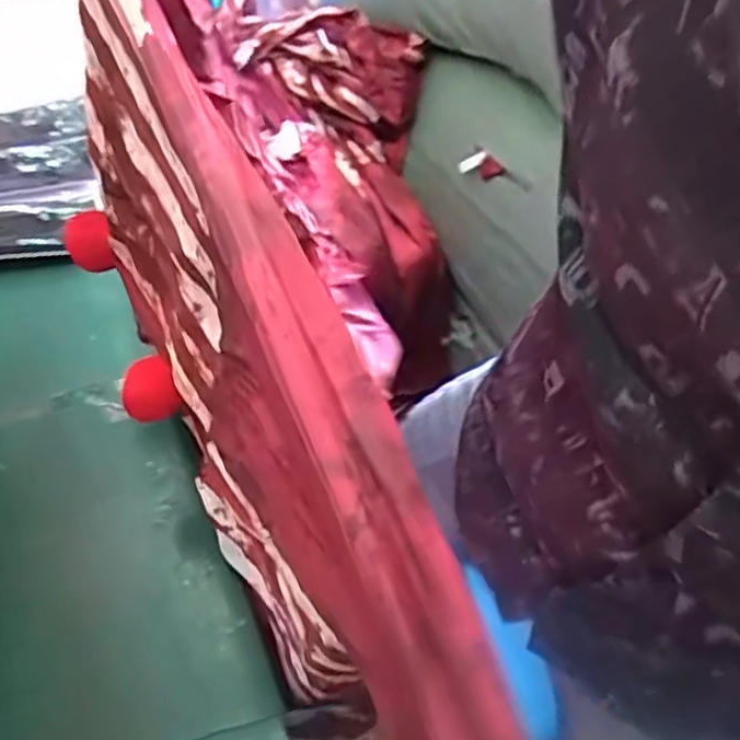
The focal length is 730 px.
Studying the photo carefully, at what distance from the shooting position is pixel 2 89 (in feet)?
4.078

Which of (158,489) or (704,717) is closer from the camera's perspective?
(704,717)

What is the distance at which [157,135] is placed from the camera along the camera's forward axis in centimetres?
43.7

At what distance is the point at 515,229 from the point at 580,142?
0.889 meters

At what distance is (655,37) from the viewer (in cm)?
25.5

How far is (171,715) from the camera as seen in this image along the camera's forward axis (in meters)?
0.574

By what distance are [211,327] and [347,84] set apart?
1018mm

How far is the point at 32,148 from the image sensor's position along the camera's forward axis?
35.15 inches

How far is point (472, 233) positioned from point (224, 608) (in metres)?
0.816

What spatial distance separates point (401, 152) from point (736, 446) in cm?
119.4

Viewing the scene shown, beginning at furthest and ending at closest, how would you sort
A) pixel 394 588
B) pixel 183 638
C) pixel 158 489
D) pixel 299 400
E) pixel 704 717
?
pixel 158 489, pixel 183 638, pixel 704 717, pixel 299 400, pixel 394 588

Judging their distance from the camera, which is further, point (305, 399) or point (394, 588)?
point (305, 399)

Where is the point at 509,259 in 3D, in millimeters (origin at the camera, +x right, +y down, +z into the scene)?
(198, -157, 1194)

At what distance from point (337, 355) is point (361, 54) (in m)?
1.185

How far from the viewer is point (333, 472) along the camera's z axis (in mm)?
250

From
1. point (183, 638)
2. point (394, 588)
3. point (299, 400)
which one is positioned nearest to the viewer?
point (394, 588)

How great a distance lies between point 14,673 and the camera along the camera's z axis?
58.7 centimetres

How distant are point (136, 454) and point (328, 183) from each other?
0.783 meters

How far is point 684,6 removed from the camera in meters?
0.244

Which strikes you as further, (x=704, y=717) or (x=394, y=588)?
(x=704, y=717)

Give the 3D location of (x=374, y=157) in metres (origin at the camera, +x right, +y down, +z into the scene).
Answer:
(-0.007, -0.372, 1.391)

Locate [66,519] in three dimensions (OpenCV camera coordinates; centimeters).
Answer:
(-30.8, 15.1, 67.9)

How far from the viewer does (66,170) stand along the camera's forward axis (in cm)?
90.7
